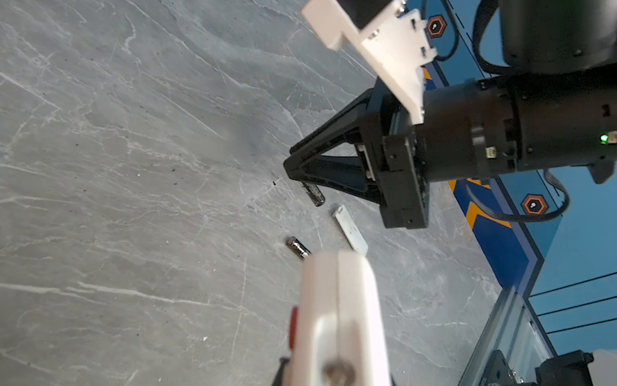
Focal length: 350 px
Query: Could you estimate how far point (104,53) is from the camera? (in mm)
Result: 297
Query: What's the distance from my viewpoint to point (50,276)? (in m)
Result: 0.219
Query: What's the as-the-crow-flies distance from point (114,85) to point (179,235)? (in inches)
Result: 4.9
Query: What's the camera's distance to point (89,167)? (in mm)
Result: 256
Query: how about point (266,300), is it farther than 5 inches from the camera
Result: yep
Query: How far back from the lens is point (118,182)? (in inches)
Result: 10.4
